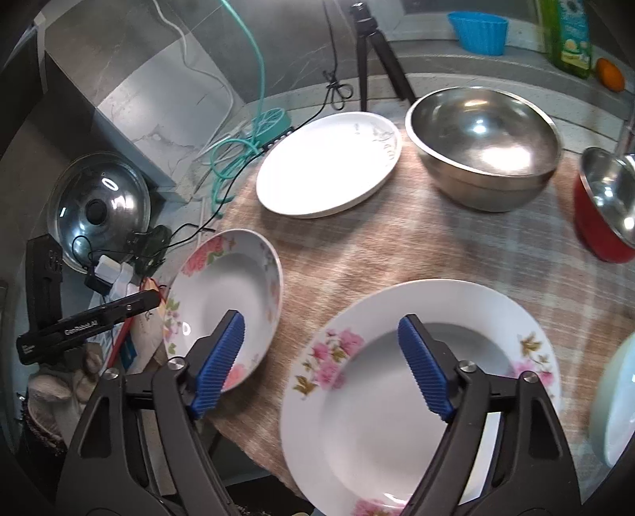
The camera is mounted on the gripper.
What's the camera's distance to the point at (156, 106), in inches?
14.7 inches.
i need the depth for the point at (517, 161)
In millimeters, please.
163 millimeters.
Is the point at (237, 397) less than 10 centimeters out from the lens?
Nope.
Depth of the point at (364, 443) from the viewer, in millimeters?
136 millimeters.
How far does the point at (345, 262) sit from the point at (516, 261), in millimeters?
156 millimeters.
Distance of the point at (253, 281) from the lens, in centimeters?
25.3 centimeters.
